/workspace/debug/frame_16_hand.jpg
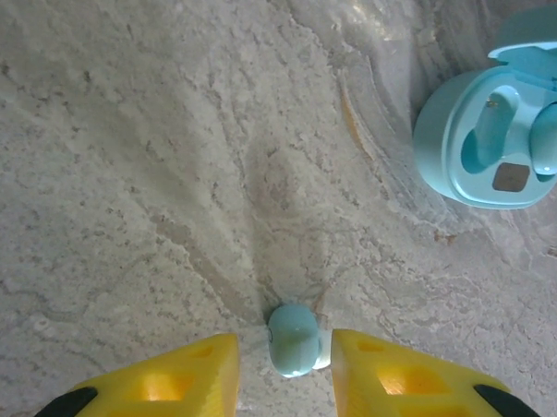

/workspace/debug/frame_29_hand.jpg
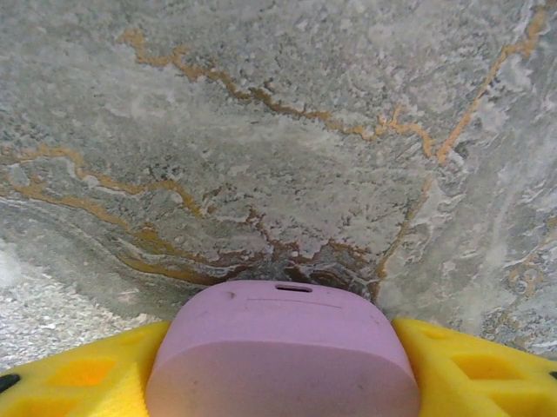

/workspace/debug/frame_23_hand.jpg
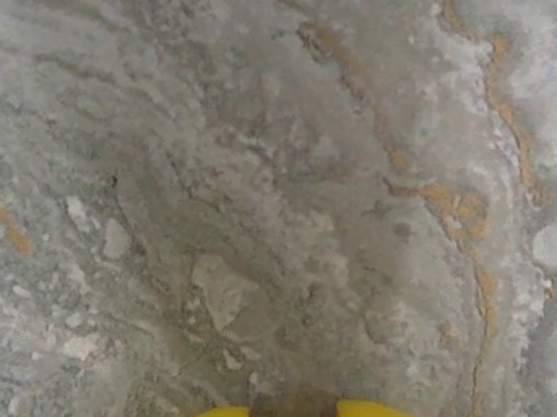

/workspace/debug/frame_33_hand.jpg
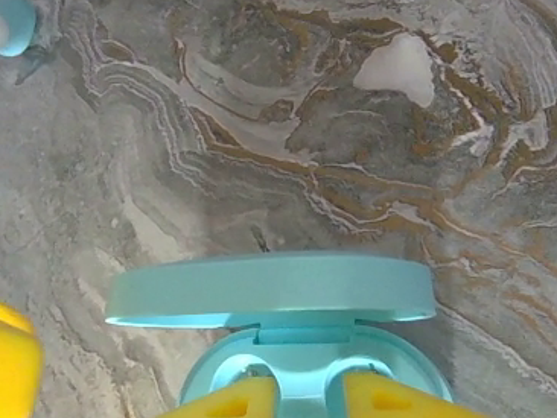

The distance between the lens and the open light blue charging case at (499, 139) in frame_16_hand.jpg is 10.5 centimeters.
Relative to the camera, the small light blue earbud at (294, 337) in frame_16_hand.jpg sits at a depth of 10.1 centimeters.
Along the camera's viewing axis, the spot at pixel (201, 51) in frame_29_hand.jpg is 7.0 centimeters out.
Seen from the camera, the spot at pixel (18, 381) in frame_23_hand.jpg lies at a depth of 9.1 centimeters.
